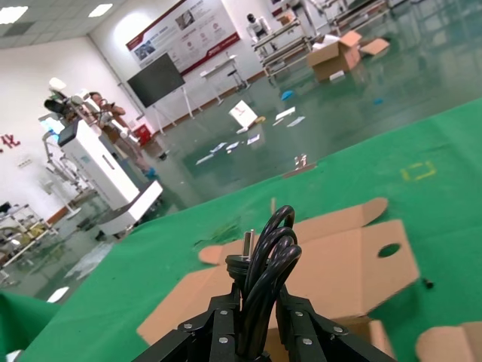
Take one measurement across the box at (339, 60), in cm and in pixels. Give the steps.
Actual size ≈ 39.4 cm
Edge pixels: (331, 44), (346, 71)
Size in the image = √((346 - 331)² + (71 - 44)²) = 31 px
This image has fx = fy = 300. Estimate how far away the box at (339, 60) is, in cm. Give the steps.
Depth = focal length × actual size / size in the image = 300 × 39.4 / 31 = 381.3 cm
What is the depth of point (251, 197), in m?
0.624
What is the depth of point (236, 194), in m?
0.673
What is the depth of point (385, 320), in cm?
26.8
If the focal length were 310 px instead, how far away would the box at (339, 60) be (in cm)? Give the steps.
Depth = focal length × actual size / size in the image = 310 × 39.4 / 31 = 394.0 cm
